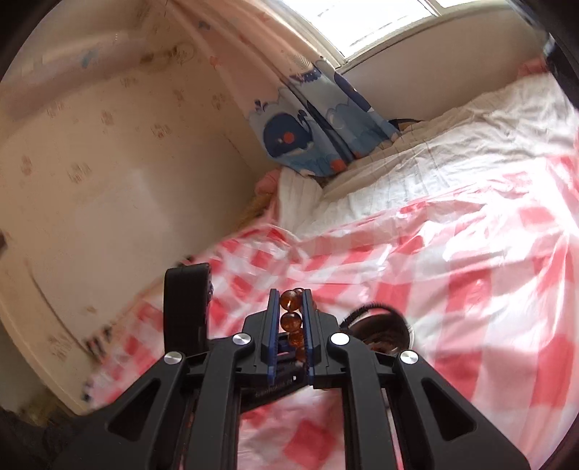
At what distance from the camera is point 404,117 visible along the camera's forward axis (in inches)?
29.70

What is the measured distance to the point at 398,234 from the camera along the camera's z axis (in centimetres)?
36.5

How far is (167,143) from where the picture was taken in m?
0.974

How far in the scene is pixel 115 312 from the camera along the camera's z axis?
0.646 meters

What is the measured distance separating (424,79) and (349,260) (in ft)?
2.797

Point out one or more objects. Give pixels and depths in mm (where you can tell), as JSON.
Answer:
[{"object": "black bracelet", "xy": [373, 306]}, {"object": "amber bead bracelet", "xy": [290, 320]}, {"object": "tin", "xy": [389, 334], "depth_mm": 214}]

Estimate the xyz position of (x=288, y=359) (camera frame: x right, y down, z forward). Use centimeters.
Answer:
(-0.2, 7.9, 13.7)

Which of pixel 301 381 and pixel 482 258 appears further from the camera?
pixel 482 258

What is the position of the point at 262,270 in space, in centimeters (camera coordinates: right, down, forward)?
(-7.7, 7.6, 60.9)

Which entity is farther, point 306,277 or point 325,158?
point 325,158

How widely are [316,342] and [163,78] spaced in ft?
5.556

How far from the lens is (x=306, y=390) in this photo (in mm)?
221

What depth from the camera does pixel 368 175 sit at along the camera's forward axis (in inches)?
27.34

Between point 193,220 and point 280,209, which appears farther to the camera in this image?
point 193,220

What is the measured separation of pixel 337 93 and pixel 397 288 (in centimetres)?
83.8

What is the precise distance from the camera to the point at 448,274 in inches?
8.83

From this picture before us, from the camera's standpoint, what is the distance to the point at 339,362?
0.232 ft

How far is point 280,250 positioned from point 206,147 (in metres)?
0.872
